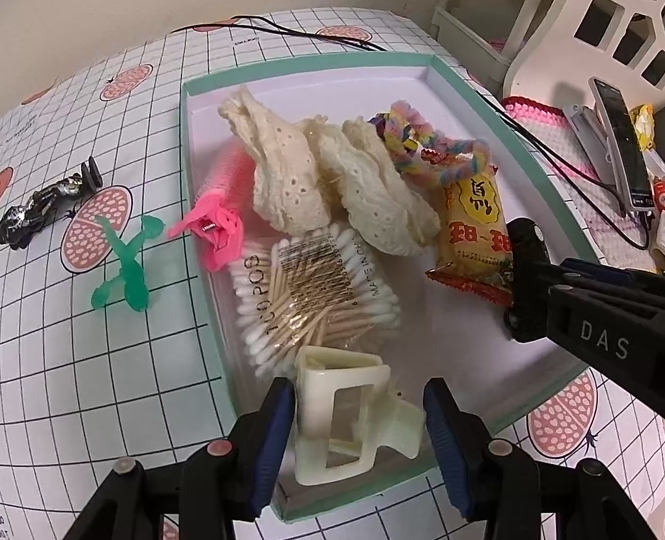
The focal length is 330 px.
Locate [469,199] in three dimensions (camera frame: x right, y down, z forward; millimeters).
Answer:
(76, -41, 170)

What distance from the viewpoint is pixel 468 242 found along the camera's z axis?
15.8 centimetres

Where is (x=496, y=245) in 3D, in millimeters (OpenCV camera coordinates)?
(88, -15, 161)

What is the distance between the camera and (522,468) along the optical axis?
5.9 cm

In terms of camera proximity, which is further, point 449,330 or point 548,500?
point 449,330

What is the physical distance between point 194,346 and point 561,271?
17.8 cm

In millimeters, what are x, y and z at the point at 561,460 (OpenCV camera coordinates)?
(134, 109, 133)

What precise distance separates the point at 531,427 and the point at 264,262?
0.167 metres

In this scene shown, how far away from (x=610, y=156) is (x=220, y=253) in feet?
1.235

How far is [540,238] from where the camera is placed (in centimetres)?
15.7

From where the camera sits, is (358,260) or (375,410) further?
(358,260)

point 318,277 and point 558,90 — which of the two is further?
point 558,90

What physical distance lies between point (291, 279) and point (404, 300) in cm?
6.3

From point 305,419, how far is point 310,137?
112 mm

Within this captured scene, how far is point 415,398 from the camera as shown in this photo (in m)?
0.147

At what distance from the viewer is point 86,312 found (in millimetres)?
155

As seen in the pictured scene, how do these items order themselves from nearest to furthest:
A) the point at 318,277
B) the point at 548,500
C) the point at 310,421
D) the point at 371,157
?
the point at 548,500 < the point at 310,421 < the point at 371,157 < the point at 318,277

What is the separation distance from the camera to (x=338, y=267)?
142 mm

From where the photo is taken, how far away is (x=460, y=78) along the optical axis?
0.236m

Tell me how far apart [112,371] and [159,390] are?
33 millimetres

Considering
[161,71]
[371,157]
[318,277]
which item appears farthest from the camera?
[161,71]

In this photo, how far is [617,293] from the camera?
7.6 centimetres

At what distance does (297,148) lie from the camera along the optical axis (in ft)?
0.402
